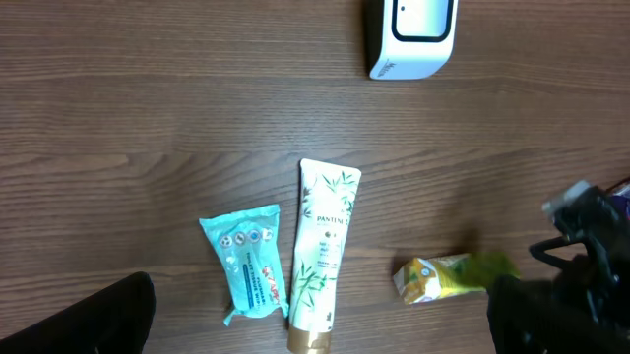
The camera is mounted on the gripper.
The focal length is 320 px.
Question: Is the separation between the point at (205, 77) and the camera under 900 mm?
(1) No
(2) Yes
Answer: (2) Yes

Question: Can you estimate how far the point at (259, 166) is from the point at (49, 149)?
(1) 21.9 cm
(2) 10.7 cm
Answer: (1) 21.9 cm

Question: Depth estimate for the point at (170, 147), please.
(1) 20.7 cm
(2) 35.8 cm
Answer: (2) 35.8 cm

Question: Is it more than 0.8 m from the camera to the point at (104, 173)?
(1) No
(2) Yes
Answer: (1) No

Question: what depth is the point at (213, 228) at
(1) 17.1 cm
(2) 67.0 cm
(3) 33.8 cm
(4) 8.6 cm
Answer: (3) 33.8 cm

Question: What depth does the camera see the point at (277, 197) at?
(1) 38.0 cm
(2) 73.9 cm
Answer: (1) 38.0 cm

